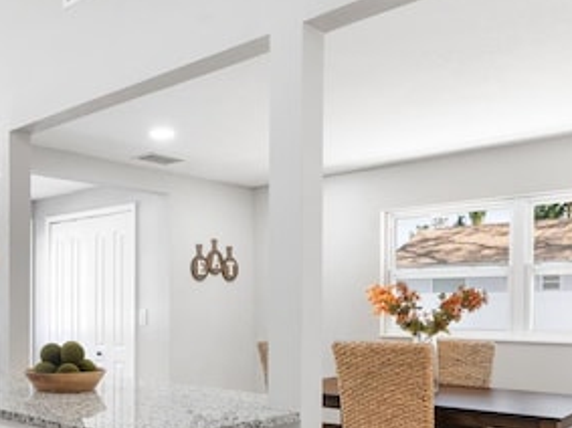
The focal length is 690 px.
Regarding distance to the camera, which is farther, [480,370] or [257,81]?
[480,370]

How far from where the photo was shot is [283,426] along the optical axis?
219 cm

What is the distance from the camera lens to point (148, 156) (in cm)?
517

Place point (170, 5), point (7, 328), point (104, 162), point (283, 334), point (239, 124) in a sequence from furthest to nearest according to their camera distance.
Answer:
1. point (104, 162)
2. point (239, 124)
3. point (7, 328)
4. point (170, 5)
5. point (283, 334)

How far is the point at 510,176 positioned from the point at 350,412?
241 centimetres

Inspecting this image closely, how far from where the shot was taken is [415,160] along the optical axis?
5.64 m

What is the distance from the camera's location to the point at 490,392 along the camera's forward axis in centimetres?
413

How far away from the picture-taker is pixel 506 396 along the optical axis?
13.0 ft

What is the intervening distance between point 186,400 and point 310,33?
1307 millimetres

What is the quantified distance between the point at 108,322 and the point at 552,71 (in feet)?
13.2

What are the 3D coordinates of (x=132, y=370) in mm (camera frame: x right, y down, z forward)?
(-1322, 1354, 5765)

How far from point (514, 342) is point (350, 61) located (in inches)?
100

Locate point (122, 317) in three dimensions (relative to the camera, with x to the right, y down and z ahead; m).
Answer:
(-1.44, 0.92, 5.92)

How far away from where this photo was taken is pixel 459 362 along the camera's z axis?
4.54 meters

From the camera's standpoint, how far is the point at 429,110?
14.1ft

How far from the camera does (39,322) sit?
656 centimetres

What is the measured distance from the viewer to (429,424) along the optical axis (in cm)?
333

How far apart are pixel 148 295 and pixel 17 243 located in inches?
103

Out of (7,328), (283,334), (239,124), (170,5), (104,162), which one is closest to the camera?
(283,334)

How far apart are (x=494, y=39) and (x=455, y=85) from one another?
61cm

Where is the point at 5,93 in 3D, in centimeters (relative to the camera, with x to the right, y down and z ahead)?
(-144, -62, 343)

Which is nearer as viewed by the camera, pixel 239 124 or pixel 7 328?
pixel 7 328
